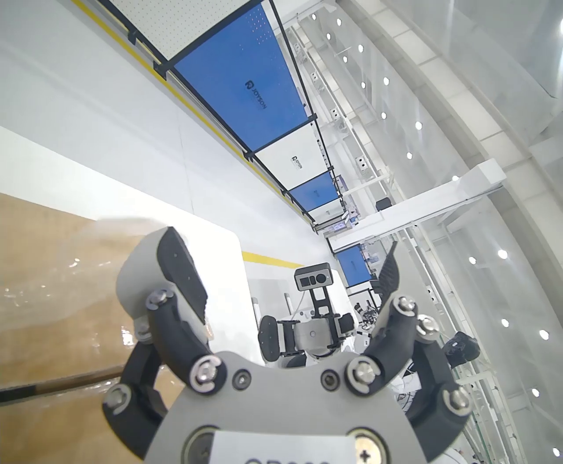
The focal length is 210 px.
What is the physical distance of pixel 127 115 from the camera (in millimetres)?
1296

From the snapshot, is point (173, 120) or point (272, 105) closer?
point (173, 120)

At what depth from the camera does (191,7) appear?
1508 mm

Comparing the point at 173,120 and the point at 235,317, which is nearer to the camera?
the point at 235,317

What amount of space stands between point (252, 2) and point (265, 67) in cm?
55.8

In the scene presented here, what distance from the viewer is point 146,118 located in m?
1.461

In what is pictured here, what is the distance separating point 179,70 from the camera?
190.0cm

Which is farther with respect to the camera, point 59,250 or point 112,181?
point 112,181

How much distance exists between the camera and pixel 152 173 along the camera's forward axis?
4.347ft

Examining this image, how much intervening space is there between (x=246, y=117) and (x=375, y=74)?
17.159ft

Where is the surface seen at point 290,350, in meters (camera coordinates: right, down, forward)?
(0.004, 0.170, 0.296)

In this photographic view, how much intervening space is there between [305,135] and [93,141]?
2733mm

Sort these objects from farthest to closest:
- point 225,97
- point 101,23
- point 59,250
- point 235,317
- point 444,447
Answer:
point 225,97, point 101,23, point 235,317, point 59,250, point 444,447

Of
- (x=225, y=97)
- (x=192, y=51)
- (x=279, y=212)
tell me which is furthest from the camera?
(x=279, y=212)

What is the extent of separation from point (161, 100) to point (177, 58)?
18.64 inches

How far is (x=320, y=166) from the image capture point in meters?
4.067

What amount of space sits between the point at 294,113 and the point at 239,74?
89.2 cm

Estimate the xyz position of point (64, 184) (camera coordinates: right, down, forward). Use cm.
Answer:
(-32.7, -6.9, 28.8)

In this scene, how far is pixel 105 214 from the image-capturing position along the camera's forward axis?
331mm

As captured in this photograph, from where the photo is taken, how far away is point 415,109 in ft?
17.406

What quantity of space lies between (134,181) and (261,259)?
4.774ft

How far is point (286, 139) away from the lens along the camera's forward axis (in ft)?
10.429

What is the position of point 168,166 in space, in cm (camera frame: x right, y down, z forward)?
(-86.5, -48.0, 149.9)
